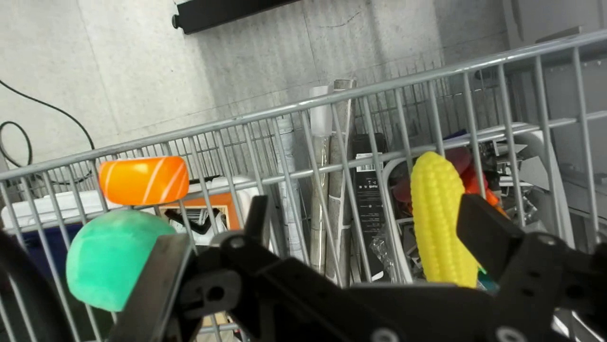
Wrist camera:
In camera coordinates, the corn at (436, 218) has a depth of 20.1 cm.
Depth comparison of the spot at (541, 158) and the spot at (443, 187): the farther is the spot at (541, 158).
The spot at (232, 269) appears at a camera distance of 11.0 cm.
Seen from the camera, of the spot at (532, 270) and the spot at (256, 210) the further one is the spot at (256, 210).
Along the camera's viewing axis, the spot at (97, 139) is 105.4 cm out.
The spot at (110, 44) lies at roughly 98.2 cm from the camera.
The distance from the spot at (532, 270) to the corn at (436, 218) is 10.8 cm.
